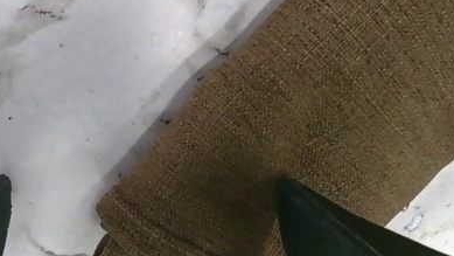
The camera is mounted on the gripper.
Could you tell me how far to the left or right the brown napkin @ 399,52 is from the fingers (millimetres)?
I'd say 70 millimetres to the right.
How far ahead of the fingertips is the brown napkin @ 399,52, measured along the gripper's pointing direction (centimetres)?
Looks like 1.4 centimetres.
